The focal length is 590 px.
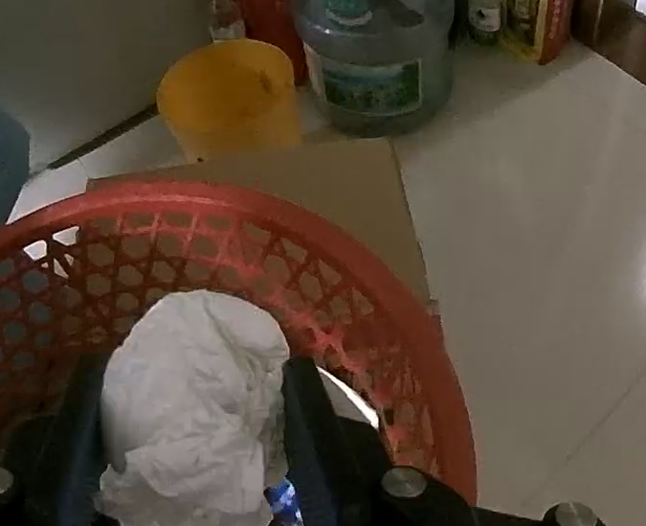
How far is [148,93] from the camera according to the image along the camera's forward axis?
1.03 m

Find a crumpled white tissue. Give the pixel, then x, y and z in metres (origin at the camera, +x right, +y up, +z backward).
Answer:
(192, 442), at (-0.021, -0.031, -0.097)

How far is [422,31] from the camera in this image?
0.82 metres

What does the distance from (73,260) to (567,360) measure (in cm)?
69.1

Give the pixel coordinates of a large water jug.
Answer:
[374, 19]

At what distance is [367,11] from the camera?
2.537ft

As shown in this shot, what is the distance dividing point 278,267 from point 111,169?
845mm

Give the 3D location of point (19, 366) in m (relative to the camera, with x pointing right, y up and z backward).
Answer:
(-0.146, -0.054, -0.258)

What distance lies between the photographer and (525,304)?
803 mm

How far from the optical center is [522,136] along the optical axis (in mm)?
952

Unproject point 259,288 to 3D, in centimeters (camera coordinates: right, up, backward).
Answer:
(-2.7, -1.1, -25.6)

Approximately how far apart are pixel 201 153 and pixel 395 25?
33.7 centimetres

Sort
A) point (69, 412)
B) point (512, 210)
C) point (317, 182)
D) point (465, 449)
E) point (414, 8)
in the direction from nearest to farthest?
point (69, 412) < point (465, 449) < point (317, 182) < point (414, 8) < point (512, 210)

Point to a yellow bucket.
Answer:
(230, 101)

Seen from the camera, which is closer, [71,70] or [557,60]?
[71,70]

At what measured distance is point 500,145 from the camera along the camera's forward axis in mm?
947

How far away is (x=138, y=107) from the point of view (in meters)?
1.04

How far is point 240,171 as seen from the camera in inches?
15.81

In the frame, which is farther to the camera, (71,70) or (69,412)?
(71,70)

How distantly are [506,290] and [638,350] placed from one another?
8.67 inches
